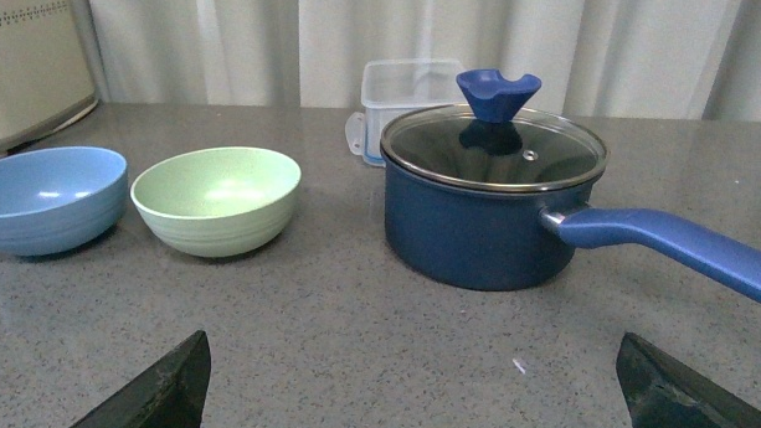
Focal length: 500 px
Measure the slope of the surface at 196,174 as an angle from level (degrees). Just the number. 67
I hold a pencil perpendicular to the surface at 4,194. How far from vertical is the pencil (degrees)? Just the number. 56
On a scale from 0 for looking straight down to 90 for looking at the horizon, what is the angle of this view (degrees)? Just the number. 61
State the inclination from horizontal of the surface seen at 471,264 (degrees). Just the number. 85
